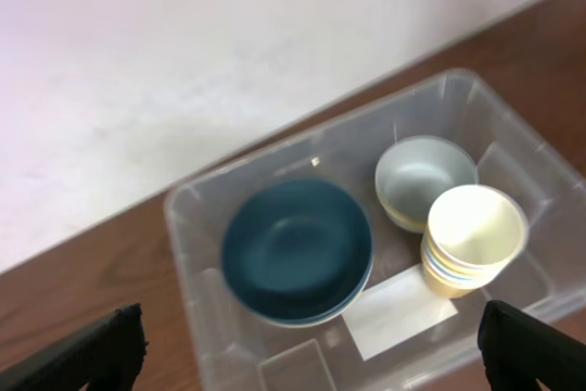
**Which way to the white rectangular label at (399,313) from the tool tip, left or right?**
right

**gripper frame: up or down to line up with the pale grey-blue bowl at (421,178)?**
down

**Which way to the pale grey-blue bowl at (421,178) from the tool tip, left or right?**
right

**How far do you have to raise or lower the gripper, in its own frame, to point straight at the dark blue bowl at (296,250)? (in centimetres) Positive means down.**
17.5

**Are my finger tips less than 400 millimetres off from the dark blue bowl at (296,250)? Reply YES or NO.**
YES.

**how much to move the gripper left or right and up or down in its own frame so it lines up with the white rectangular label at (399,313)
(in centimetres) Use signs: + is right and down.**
11.4, 23.5

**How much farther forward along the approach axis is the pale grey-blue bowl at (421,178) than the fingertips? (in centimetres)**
36.5

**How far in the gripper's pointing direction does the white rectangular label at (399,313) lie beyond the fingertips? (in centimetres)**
24.3

